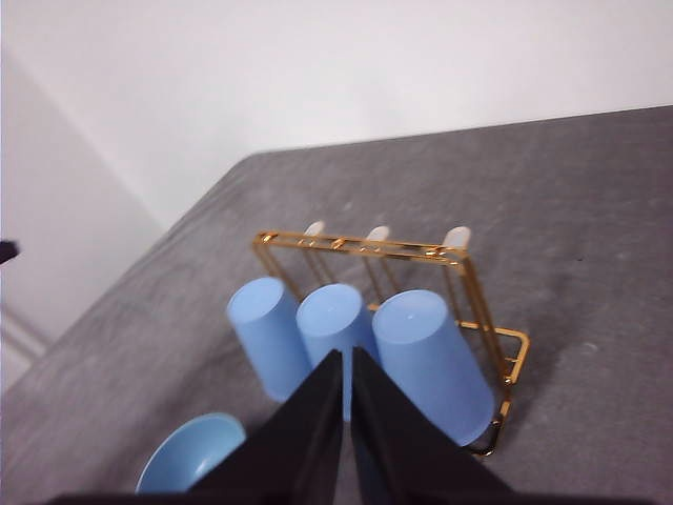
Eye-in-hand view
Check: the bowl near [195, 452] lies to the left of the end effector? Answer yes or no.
yes
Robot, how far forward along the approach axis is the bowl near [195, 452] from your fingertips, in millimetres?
281 millimetres
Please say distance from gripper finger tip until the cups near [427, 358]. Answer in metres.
0.22 metres
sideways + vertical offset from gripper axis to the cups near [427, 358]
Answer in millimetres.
57 millimetres to the right, 118 millimetres down
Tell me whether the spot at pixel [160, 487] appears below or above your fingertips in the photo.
below
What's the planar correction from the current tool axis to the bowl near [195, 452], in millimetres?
156 millimetres to the left, 303 millimetres down
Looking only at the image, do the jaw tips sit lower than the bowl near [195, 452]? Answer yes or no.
no
